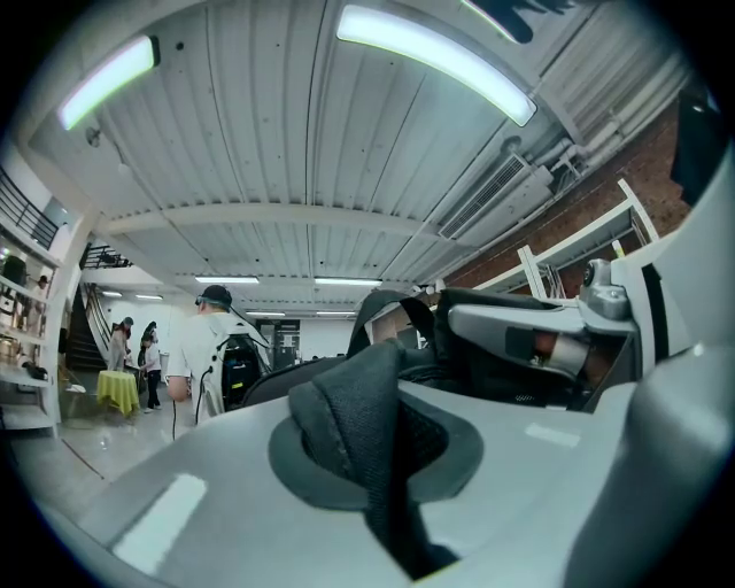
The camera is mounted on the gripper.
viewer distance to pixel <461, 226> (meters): 1.8
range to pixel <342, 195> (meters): 1.8
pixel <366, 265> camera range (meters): 3.3
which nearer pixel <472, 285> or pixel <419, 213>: pixel <419, 213>
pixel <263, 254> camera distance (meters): 2.6
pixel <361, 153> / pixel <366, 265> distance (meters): 2.2
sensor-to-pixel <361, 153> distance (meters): 1.3
